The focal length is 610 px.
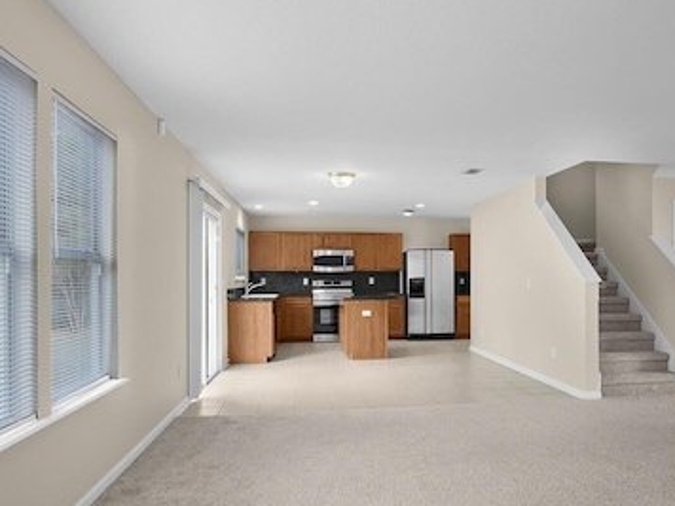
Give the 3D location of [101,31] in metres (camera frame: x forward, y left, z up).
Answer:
(3.37, 1.17, 1.12)

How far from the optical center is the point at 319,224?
495 inches

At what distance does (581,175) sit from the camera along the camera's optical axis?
9251mm

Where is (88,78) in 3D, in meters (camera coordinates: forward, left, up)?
(3.58, 1.32, 0.94)

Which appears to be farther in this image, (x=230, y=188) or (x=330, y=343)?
(x=330, y=343)

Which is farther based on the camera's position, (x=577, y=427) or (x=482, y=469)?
(x=577, y=427)

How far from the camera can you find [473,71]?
3617mm

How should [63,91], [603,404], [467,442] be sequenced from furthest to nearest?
[603,404] → [467,442] → [63,91]

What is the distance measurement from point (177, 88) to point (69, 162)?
1040 mm

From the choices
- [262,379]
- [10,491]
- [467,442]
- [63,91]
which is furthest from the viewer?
[262,379]

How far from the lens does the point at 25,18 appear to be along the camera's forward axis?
285 cm

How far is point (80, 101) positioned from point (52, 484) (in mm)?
1929

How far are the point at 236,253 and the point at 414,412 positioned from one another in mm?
5603

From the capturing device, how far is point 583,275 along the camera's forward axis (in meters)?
6.14

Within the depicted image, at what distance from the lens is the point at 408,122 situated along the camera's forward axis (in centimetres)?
482

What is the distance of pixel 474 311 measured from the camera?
9938 millimetres

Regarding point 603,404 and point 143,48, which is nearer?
point 143,48

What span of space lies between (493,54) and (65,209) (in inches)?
95.1

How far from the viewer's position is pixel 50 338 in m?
3.07

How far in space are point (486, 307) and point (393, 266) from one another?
3268 millimetres

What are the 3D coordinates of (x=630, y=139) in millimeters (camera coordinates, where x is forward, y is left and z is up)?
(5133, -2602, 1012)

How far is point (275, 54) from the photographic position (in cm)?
350

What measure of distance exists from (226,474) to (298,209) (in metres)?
7.47
